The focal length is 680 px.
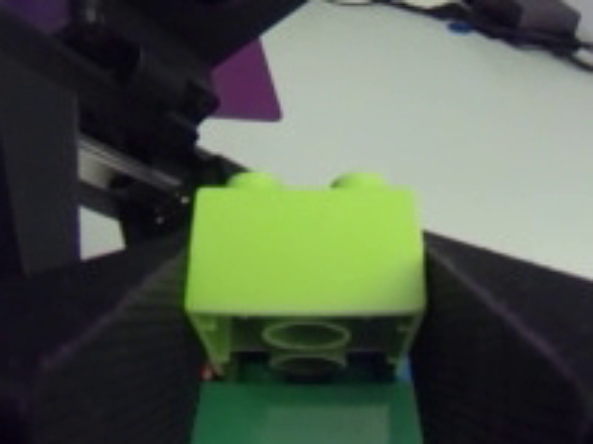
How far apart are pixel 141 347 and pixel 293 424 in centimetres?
5.0

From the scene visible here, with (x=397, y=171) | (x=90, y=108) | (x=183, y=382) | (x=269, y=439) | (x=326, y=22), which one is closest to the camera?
(x=183, y=382)

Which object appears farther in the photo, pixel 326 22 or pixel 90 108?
pixel 326 22

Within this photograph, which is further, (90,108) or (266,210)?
(90,108)

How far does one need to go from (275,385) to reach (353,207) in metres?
0.039

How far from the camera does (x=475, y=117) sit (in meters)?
0.696

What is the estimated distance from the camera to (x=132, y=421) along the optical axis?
70 millimetres

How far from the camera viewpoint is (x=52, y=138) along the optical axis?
119mm

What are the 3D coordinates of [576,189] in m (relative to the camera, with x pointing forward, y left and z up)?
(0.611, -0.266, 0.023)

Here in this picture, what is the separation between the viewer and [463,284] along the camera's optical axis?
0.077m

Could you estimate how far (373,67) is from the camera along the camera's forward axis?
75.2 cm

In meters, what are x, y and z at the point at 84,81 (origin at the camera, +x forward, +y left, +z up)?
(0.144, 0.047, 0.030)

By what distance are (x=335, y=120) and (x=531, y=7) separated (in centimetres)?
42.0

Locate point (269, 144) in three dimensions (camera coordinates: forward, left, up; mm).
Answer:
(588, 23, 67)

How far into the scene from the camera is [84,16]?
0.461ft

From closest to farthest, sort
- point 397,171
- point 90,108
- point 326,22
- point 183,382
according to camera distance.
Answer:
point 183,382 → point 90,108 → point 397,171 → point 326,22

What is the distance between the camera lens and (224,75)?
66.4cm

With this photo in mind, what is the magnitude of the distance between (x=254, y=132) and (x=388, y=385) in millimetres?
498

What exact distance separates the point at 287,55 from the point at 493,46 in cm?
31.4

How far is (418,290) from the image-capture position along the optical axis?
9.2 cm

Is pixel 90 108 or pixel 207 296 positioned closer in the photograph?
pixel 207 296

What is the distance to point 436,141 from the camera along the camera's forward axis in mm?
638

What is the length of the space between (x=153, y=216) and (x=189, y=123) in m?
0.028
